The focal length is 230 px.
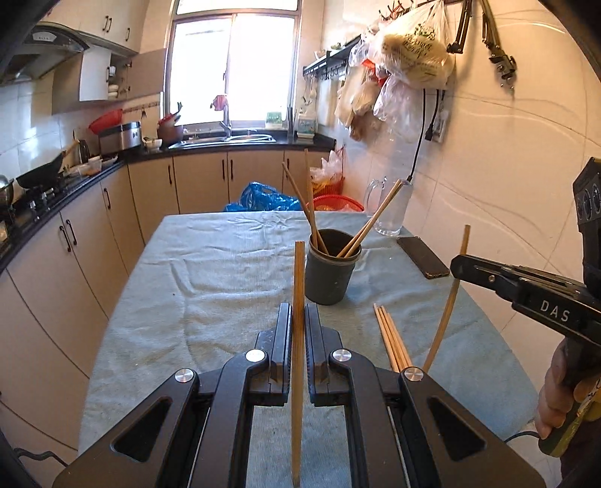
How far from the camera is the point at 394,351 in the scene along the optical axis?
295 millimetres

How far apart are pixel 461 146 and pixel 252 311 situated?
0.699 metres

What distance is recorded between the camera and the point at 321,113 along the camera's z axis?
5.044 feet

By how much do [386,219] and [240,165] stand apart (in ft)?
3.625

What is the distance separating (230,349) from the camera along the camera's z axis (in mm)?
283

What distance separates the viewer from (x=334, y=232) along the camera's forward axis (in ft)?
1.241

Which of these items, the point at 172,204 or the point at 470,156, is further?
the point at 172,204

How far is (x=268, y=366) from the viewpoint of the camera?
0.072m

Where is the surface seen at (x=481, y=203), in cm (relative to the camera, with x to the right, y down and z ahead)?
(49.7, -12.8, 47.3)

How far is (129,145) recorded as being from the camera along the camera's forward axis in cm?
111.7

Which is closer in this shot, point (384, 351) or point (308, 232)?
point (384, 351)

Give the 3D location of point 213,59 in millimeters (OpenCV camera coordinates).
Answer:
(-729, -1639, 1380)

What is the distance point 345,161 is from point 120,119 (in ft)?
5.988

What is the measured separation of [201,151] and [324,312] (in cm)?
134.2

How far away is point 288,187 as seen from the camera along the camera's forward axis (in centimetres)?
154.7

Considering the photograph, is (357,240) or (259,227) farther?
(259,227)

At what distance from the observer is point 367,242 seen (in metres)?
0.555

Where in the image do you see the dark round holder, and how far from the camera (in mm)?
(329, 271), 334 mm

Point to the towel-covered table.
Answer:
(233, 270)
